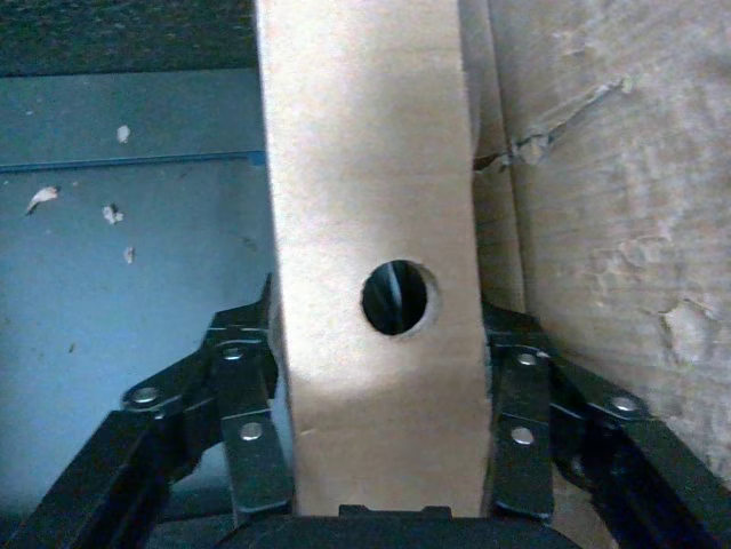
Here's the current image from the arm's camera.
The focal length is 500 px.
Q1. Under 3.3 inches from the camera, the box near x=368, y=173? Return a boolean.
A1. false

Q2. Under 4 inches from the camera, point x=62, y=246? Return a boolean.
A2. false

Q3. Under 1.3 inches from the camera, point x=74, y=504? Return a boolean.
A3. false

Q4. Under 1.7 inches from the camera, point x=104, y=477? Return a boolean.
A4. false

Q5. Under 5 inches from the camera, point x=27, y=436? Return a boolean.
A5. false

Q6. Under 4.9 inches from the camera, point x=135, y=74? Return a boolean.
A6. false

